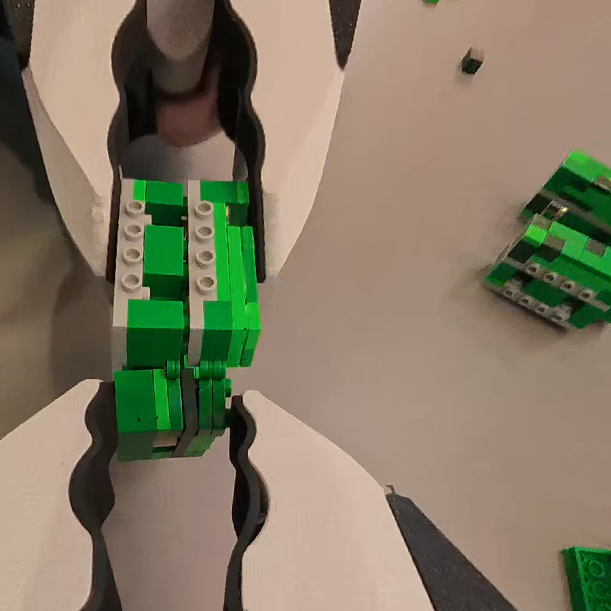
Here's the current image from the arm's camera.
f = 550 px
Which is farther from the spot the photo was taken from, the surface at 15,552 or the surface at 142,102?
The surface at 142,102.
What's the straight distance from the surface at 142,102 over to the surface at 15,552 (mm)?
159 mm.
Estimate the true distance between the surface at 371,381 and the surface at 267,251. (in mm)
113 mm.
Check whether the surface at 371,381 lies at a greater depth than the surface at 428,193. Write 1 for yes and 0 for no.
0
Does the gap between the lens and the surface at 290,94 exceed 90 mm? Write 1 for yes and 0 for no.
1
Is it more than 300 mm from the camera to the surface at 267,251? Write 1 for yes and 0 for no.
0
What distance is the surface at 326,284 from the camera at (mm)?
266 mm.
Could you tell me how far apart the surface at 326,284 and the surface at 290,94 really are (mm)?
117 mm.
